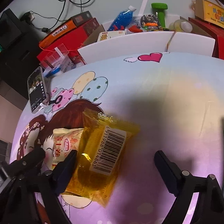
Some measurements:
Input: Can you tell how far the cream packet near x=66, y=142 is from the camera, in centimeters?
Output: around 12.5 cm
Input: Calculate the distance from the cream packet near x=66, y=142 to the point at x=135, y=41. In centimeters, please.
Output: around 27.0 cm
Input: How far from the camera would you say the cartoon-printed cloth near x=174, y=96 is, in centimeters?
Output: around 13.7 cm
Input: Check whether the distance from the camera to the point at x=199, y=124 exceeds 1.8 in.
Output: yes
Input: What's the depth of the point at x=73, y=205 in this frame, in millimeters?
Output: around 106 mm
